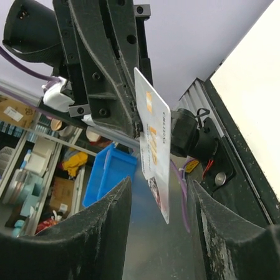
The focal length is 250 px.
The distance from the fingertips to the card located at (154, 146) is 0.023 metres.
